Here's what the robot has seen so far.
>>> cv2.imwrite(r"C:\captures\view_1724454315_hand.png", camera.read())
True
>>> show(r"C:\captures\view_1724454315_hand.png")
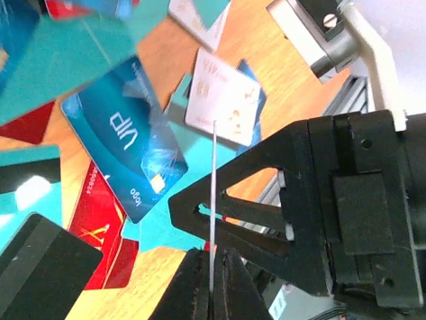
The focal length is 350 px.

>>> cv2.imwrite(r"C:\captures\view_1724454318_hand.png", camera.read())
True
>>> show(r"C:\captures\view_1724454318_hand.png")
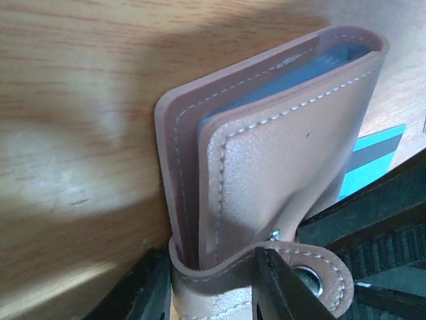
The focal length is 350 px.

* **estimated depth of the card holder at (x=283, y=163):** 9 cm.
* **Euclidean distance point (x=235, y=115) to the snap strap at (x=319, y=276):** 5 cm.
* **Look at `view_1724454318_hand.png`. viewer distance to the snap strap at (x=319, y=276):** 9 cm.
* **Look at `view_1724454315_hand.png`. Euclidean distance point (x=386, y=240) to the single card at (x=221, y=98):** 17 cm.
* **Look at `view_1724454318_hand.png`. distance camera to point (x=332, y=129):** 10 cm.
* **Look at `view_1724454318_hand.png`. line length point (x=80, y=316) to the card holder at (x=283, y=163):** 6 cm.
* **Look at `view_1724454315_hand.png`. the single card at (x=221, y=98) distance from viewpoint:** 26 cm.
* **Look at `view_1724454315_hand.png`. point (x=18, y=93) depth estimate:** 15 cm.
